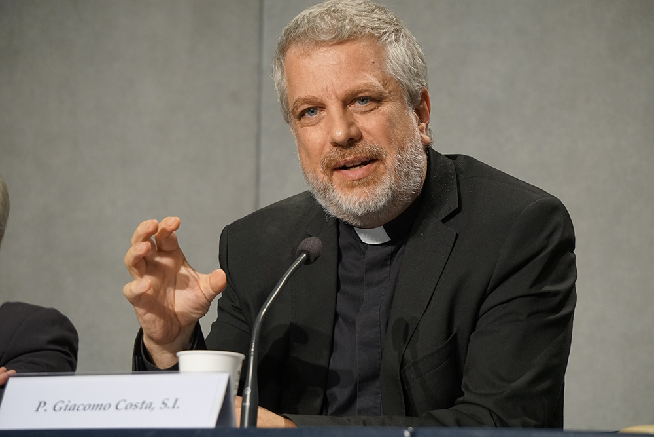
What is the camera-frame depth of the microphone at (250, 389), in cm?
316.6
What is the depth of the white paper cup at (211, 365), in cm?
311.7
